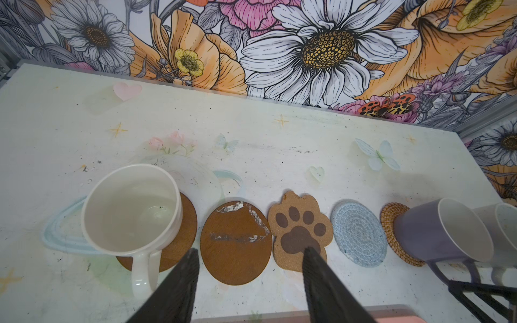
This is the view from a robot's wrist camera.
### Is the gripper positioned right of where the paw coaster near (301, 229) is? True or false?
False

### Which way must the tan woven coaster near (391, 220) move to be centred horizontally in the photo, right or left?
left

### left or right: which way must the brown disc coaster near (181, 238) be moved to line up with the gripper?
right

